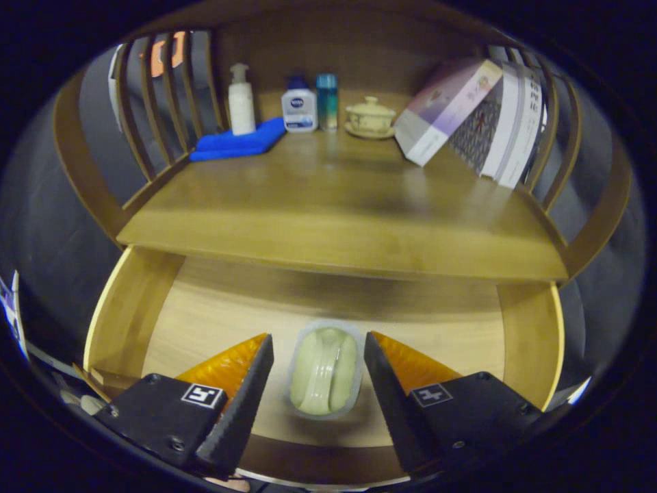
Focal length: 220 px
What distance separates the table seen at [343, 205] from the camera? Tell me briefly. That's 19.9 cm.
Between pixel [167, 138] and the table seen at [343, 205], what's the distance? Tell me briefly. About 29.1 cm.
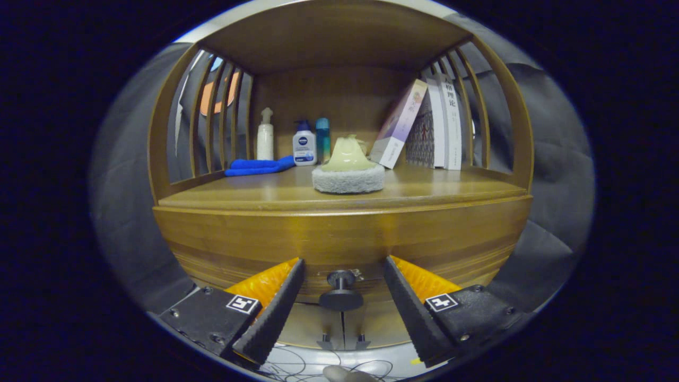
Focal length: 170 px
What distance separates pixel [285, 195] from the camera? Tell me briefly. That's 14.9 cm.
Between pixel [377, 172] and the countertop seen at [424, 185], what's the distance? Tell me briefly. About 6.0 cm.
